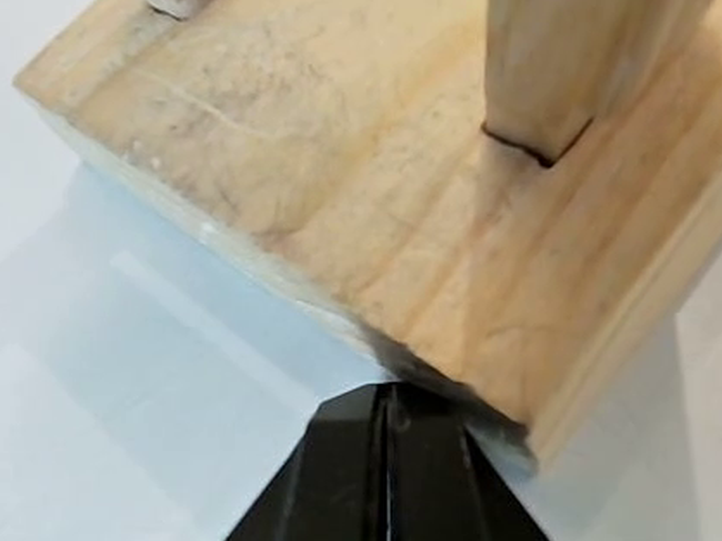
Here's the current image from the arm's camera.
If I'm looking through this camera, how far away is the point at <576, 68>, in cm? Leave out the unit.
7.7
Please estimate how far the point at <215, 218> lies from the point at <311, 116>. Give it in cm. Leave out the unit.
2.7
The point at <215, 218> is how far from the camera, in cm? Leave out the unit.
10.2
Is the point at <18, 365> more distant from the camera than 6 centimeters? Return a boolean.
True
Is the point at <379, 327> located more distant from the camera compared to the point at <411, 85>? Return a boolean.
False
